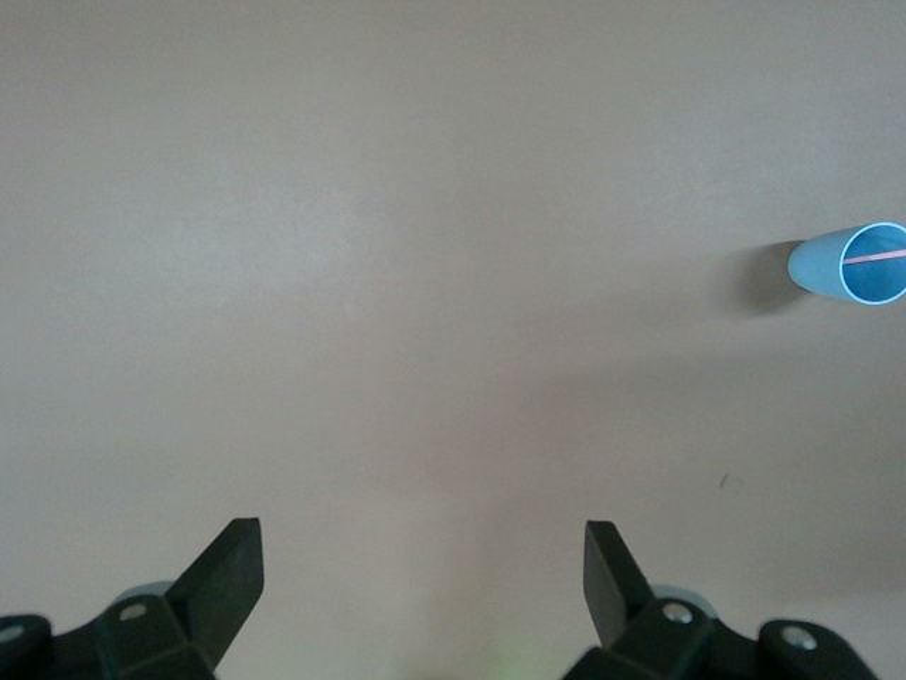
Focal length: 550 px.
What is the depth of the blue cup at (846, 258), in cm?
53.4
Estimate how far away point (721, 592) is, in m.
0.685
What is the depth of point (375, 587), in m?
0.682
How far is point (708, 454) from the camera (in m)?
0.657
